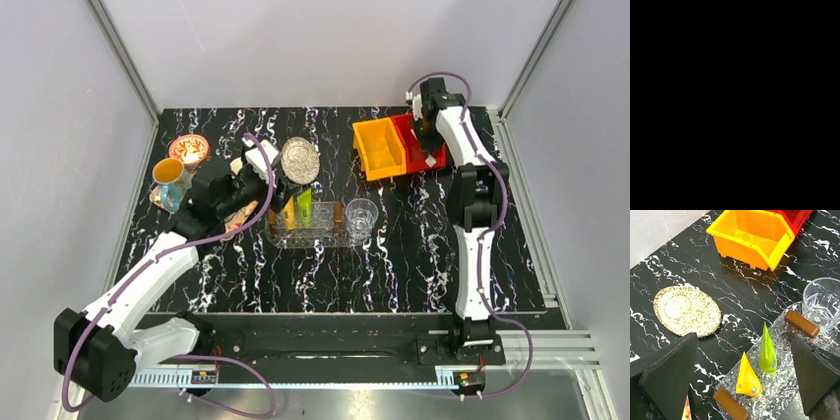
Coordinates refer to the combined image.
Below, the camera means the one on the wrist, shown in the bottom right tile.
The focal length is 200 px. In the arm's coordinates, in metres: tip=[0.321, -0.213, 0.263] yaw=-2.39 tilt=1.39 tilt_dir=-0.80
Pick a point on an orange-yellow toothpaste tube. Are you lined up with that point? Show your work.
Orange-yellow toothpaste tube: at (747, 380)
Where the gripper would land if lowered vertically: (757, 380)
Error right in the image ≈ -0.009 m
Error up in the image ≈ -0.007 m
Image right, in the arm's axes = (cos(yaw), sin(yaw)) = (cos(-2.39), sin(-2.39)) = (-0.731, -0.683)
Image up, in the arm's axes = (-sin(yaw), cos(yaw)) = (0.683, -0.731)
Move = error right × image right + error up × image up = -0.009 × (-0.731, -0.683) + (-0.007) × (0.683, -0.731) = (0.002, 0.011) m
Goal = tip + move = (0.321, -0.213) + (0.002, 0.011) = (0.323, -0.202) m
Distance to move = √(0.002² + 0.011²) = 0.011 m
Lined up (within 0.02 m)? 0.011 < 0.02, so yes
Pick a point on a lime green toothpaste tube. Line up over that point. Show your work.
Lime green toothpaste tube: at (766, 351)
Where the gripper would land if lowered vertically: (757, 380)
Error right in the image ≈ 0.016 m
Error up in the image ≈ 0.025 m
Image right, in the arm's axes = (cos(yaw), sin(yaw)) = (cos(-2.39), sin(-2.39)) = (-0.731, -0.683)
Image up, in the arm's axes = (-sin(yaw), cos(yaw)) = (0.683, -0.731)
Move = error right × image right + error up × image up = 0.016 × (-0.731, -0.683) + 0.025 × (0.683, -0.731) = (0.005, -0.029) m
Goal = tip + move = (0.321, -0.213) + (0.005, -0.029) = (0.326, -0.242) m
Distance to move = √(0.005² + (-0.029)²) = 0.029 m
Lined up before the move (within 0.02 m)? 0.029 ≥ 0.02, so no
